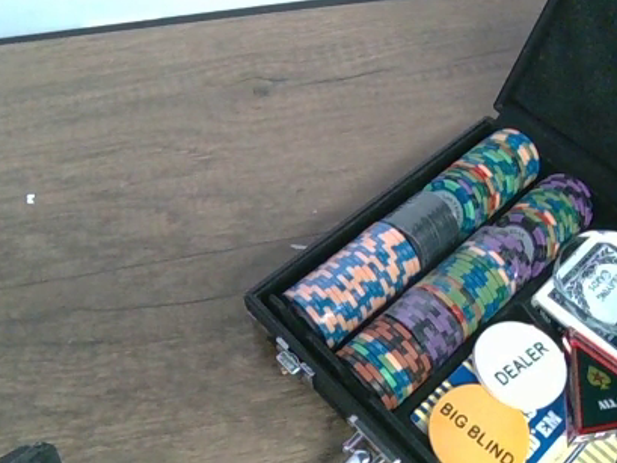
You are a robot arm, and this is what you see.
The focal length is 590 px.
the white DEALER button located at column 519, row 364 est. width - 5 cm
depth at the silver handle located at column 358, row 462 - 29 cm
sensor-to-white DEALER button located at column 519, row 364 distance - 29 cm
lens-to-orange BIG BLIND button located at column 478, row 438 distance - 27 cm
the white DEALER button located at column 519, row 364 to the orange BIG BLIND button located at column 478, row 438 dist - 4 cm
